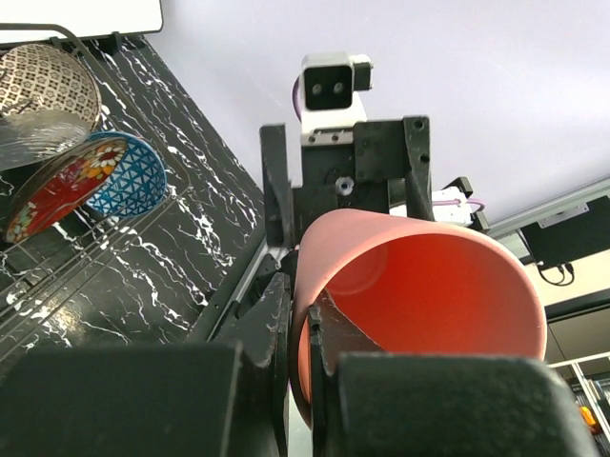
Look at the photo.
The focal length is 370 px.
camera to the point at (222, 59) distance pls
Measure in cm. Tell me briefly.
Seen from the camera, the point at (222, 59) lies at a depth of 82.5 centimetres.
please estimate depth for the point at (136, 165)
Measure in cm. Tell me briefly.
The z-distance from the camera to the point at (136, 165) is 51.1 centimetres.
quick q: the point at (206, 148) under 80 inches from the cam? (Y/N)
Y.
